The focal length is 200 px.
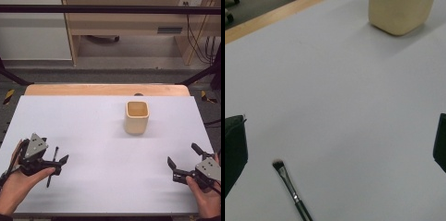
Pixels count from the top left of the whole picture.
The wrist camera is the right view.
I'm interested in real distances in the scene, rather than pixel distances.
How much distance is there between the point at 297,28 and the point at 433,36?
242mm

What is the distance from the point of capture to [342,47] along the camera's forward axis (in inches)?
13.32

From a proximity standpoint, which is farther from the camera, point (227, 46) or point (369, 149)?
point (227, 46)

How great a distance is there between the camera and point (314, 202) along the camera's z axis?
0.19 metres

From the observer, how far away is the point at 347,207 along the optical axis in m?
0.19

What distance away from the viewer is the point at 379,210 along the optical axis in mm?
187

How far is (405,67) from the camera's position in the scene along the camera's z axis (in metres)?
0.30

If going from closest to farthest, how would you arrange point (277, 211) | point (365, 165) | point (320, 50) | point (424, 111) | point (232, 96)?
point (277, 211) < point (365, 165) < point (424, 111) < point (232, 96) < point (320, 50)

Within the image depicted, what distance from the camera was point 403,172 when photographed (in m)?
0.21

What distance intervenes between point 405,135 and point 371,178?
0.07 meters

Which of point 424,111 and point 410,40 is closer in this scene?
point 424,111

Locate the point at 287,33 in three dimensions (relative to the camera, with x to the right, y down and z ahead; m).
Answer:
(-0.093, -0.147, 0.375)

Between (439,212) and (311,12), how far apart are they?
40.4 centimetres

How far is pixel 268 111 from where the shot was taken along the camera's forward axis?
0.861ft

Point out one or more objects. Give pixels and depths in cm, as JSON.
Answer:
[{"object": "small brush", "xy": [291, 190], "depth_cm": 19.9}]

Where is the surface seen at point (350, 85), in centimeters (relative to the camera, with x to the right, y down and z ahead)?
(2.1, -3.6, 28.4)

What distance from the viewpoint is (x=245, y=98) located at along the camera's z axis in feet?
0.92

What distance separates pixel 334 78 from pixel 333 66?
1.04 inches
